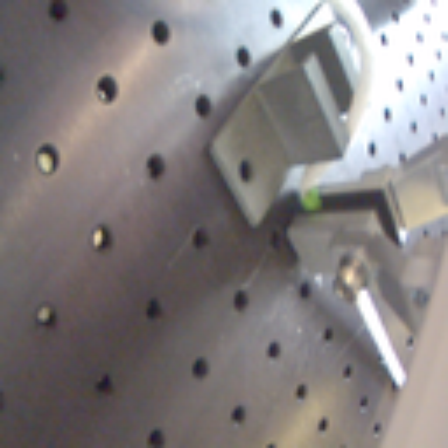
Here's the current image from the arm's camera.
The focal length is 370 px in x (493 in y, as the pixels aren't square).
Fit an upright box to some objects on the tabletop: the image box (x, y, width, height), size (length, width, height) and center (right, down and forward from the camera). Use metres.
metal angle bracket: [210, 21, 144, 207]; [0.058, 0.029, 0.029]; [0.026, -0.029, 0.132] m

